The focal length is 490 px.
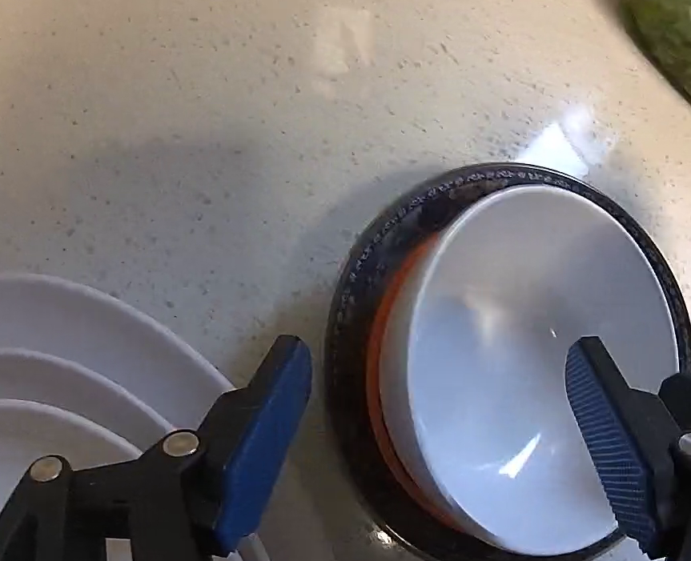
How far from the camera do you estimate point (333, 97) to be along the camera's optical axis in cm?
21.8

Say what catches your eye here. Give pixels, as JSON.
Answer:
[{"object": "stacked bowls", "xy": [517, 380]}]

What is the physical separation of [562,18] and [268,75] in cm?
19.3

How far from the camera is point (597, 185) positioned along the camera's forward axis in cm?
23.1

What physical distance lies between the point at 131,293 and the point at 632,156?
10.40 inches

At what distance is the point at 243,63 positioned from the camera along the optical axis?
215 mm

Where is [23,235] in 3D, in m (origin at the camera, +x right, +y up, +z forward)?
(-0.140, 0.014, 0.179)

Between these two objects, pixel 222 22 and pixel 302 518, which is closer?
pixel 302 518

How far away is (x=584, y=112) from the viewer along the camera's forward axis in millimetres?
242

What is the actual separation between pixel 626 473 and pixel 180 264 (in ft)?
0.549

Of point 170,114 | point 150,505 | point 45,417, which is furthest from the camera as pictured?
point 170,114

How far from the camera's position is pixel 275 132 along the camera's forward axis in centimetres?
20.9

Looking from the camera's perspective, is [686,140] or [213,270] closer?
[213,270]

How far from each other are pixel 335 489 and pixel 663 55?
317mm

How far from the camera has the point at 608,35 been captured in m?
0.266

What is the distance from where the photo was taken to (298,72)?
21.8 centimetres

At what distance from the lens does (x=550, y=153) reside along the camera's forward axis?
0.231m

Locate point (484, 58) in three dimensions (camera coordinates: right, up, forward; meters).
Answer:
(0.072, 0.120, 0.240)
